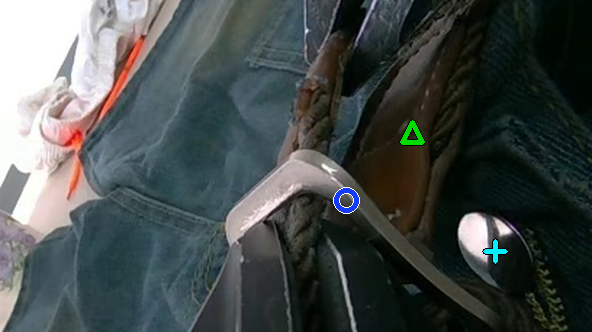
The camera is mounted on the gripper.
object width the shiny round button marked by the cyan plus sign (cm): 1
